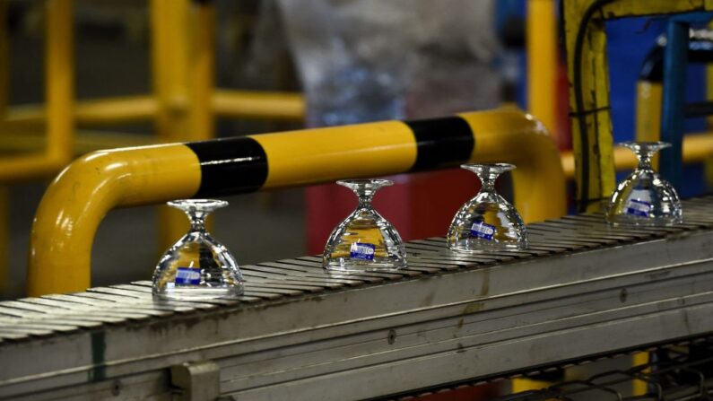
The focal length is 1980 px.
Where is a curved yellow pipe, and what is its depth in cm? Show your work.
Pixel: (280, 170)
Edge pixels: (39, 210), (549, 138)
Apparent size = sqrt((549 - 39)^2 + (210 - 138)^2) = 515 px
True size ≈ 68.4 cm
Distance = focal length * true size / apparent size = 1980 * 68.4 / 515 = 263.0 cm
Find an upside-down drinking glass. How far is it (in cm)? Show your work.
Pixel: (197, 260)
Edge pixels: (195, 300), (199, 199)
Apparent size = sqrt((199 - 195)^2 + (300 - 199)^2) = 101 px
True size ≈ 11.1 cm
Distance = focal length * true size / apparent size = 1980 * 11.1 / 101 = 217.6 cm
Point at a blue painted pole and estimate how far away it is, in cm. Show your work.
Pixel: (673, 100)
Edge pixels: (673, 187), (677, 21)
Apparent size = sqrt((677 - 673)^2 + (187 - 21)^2) = 166 px
True size ≈ 24.5 cm
Distance = focal length * true size / apparent size = 1980 * 24.5 / 166 = 292.2 cm
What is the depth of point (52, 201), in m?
2.479
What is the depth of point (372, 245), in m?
2.309
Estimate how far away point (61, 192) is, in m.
2.478
